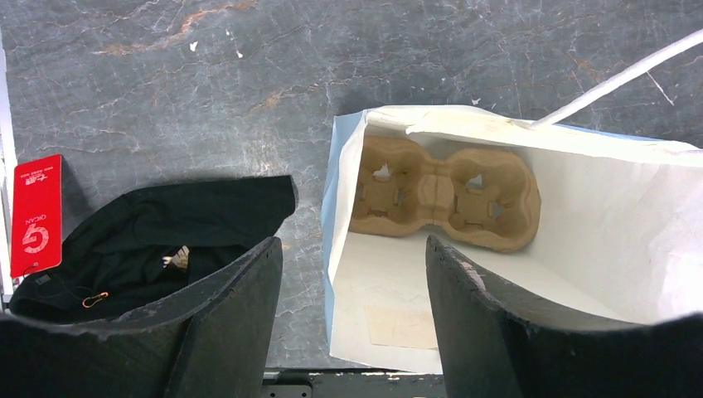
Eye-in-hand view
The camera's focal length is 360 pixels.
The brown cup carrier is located 27.8 cm from the end effector's fingertips.
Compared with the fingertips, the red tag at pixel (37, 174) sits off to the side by 33.5 cm left.
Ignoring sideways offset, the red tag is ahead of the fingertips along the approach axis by 18.1 cm.
